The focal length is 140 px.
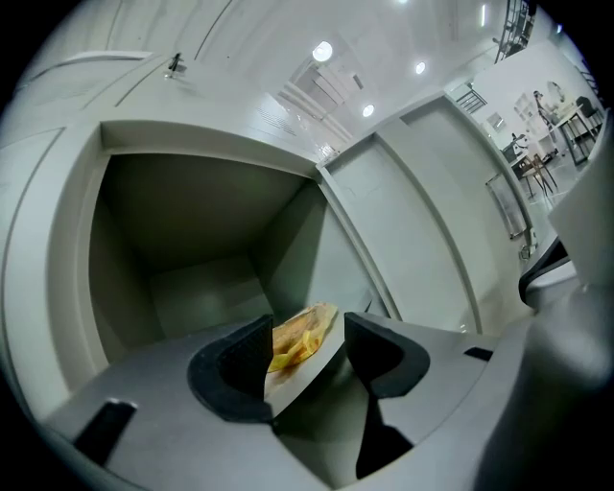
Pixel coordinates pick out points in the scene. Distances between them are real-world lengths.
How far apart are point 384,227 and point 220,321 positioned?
17.89 inches

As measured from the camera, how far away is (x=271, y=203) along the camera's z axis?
265 mm

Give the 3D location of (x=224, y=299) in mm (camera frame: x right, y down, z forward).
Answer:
(-248, 163, 381)

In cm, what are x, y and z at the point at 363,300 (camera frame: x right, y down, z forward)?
(8.6, 8.8, 21.2)

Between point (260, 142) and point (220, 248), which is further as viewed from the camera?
point (220, 248)

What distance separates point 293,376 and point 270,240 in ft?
1.11

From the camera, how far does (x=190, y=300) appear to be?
0.32 meters

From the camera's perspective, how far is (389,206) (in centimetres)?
17.7

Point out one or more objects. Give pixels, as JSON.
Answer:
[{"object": "packet", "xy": [302, 336]}]

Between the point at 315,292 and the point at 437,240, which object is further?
the point at 315,292

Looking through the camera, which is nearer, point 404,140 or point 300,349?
point 300,349

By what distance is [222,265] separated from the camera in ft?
1.38

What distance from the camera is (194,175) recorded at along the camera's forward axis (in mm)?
117

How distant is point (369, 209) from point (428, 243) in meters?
0.09

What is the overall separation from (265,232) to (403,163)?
35.8 centimetres

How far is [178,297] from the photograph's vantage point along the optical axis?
298 millimetres

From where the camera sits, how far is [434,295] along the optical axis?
0.15 metres

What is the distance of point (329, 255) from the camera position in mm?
278
